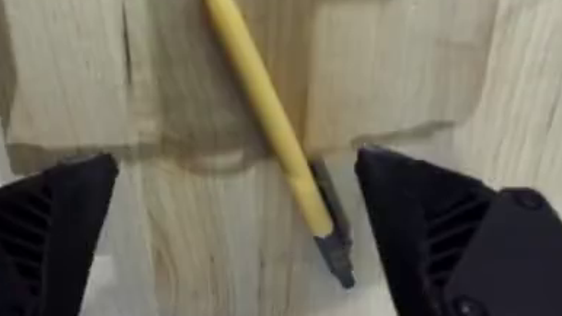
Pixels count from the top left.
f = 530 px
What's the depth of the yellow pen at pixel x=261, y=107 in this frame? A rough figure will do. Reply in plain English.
Estimated at 195 mm.

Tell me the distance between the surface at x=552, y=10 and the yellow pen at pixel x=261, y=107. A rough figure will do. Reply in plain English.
Roughly 116 mm.

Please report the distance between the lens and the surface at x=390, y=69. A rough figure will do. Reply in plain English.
That's 206 mm.

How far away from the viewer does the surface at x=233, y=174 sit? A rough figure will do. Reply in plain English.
I'd estimate 214 mm.

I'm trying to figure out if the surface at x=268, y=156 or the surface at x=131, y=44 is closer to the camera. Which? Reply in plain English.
The surface at x=131, y=44 is the nearer one.

